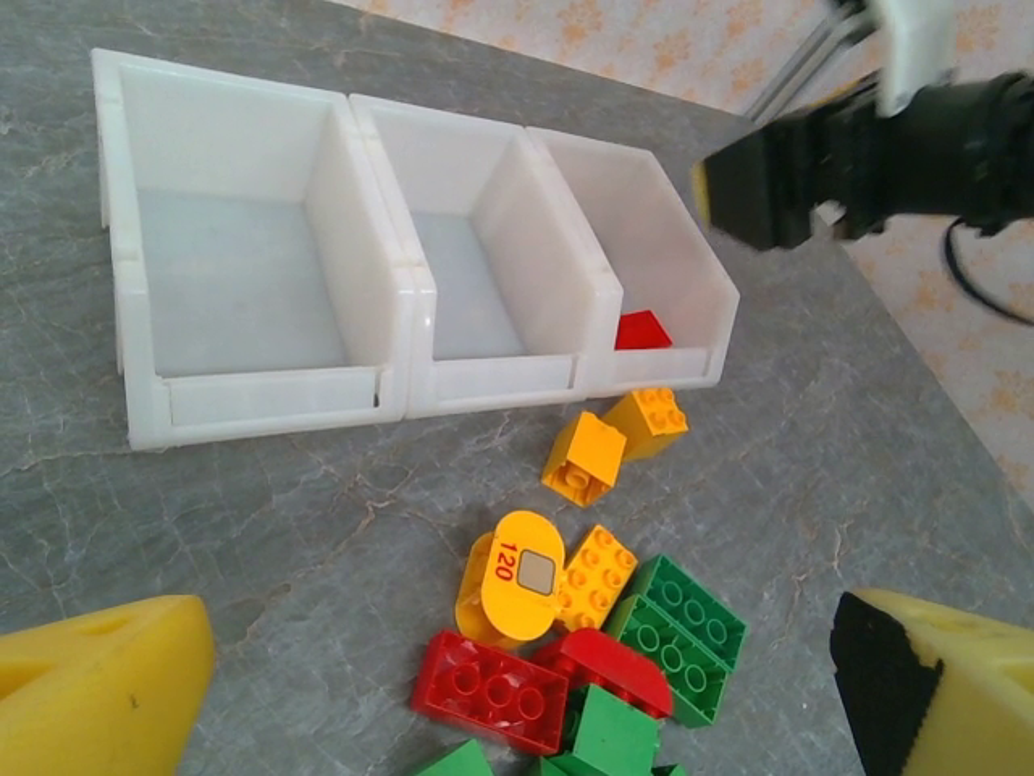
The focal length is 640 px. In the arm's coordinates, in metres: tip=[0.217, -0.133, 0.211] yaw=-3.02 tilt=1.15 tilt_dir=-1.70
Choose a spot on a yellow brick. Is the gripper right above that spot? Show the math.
Yellow brick: pixel (648, 416)
Where the gripper would land: (268, 764)
Gap right in the picture ≈ 0.175 m
Gap up in the picture ≈ 0.188 m
Picture right, in the arm's axes = (cos(yaw), sin(yaw)) = (cos(-3.02), sin(-3.02)) = (-0.993, -0.121)
Picture up, in the arm's axes = (-sin(yaw), cos(yaw)) = (0.121, -0.993)
Move = gap right * picture right + gap up * picture up = 0.175 * (-0.993, -0.121) + 0.188 * (0.121, -0.993) = (-0.151, -0.208) m
Goal = tip + move = (0.217, -0.133) + (-0.151, -0.208) = (0.066, -0.341) m
Distance to move = sqrt((-0.151)^2 + (-0.208)^2) = 0.257 m
Lined up (within 0.02 m)? 0.257 >= 0.02, so no
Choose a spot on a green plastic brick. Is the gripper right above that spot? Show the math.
Green plastic brick: pixel (637, 623)
Where the gripper would land: (268, 764)
Gap right in the picture ≈ 0.167 m
Gap up in the picture ≈ 0.070 m
Picture right, in the arm's axes = (cos(yaw), sin(yaw)) = (cos(-3.02), sin(-3.02)) = (-0.993, -0.121)
Picture up, in the arm's axes = (-sin(yaw), cos(yaw)) = (0.121, -0.993)
Move = gap right * picture right + gap up * picture up = 0.167 * (-0.993, -0.121) + 0.070 * (0.121, -0.993) = (-0.157, -0.090) m
Goal = tip + move = (0.217, -0.133) + (-0.157, -0.090) = (0.060, -0.223) m
Distance to move = sqrt((-0.157)^2 + (-0.090)^2) = 0.181 m
Lined up (within 0.02 m)? 0.181 >= 0.02, so no
